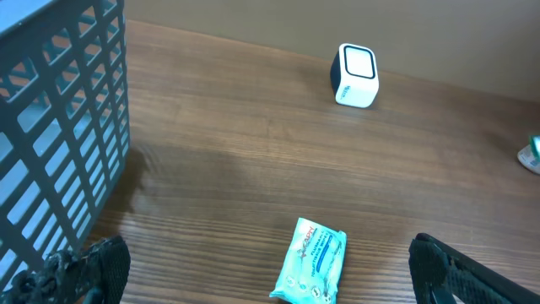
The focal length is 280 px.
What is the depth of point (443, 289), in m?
0.08
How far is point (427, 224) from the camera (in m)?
0.44
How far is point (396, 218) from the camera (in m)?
0.44
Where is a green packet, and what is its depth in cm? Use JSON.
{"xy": [308, 279], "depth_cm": 31.2}
